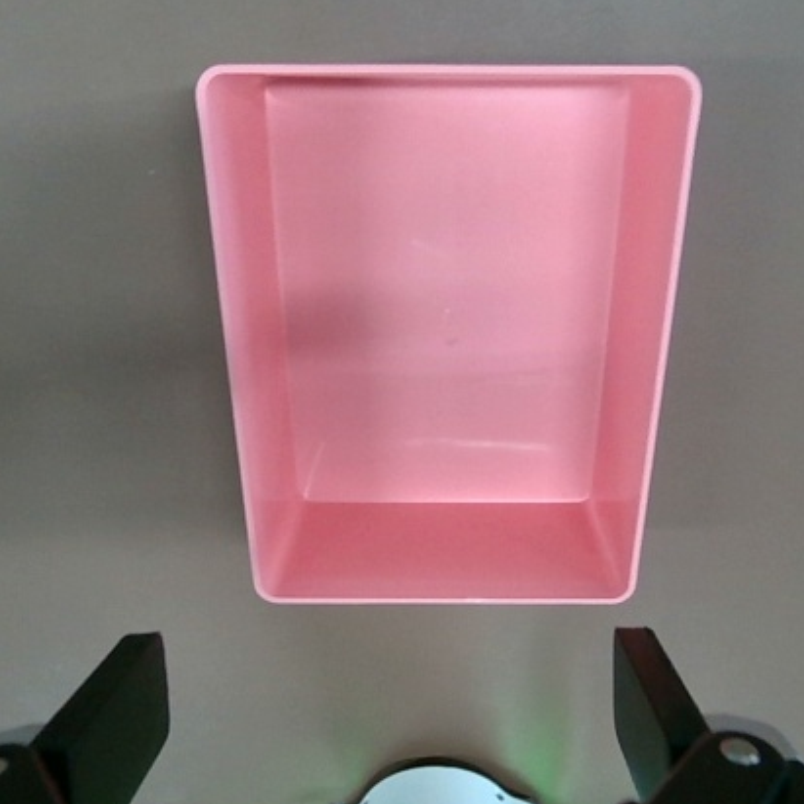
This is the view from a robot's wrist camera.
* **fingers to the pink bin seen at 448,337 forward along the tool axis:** 35.7 centimetres.
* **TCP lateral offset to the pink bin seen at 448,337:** Right: 2.0 centimetres.
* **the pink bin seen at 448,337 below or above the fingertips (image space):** Above.
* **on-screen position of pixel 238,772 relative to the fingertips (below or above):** Below.
